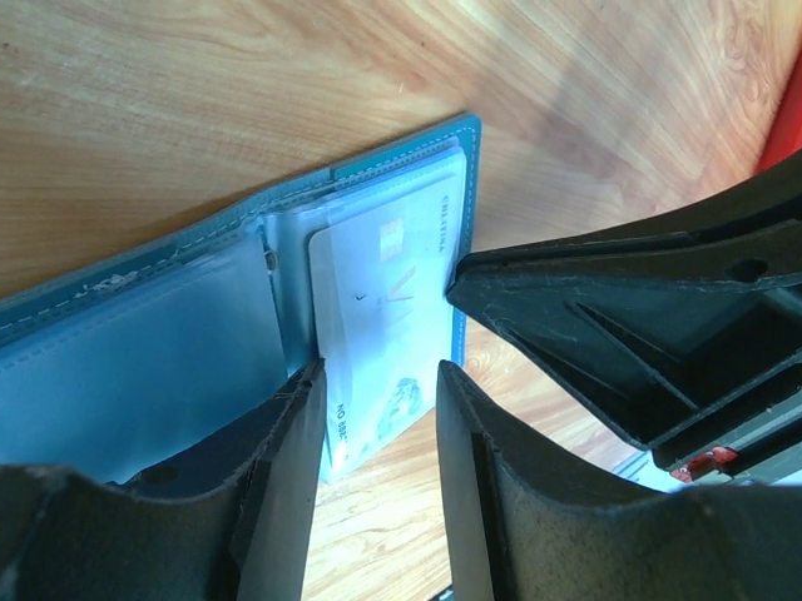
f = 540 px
- the card holder at column 87, row 374 side-to-side offset from the gripper axis: left by 56 mm
- the white VIP credit card depth along approach from the jaw tips: 25 mm
- the white VIP credit card left-right offset from the gripper axis: right by 2 mm
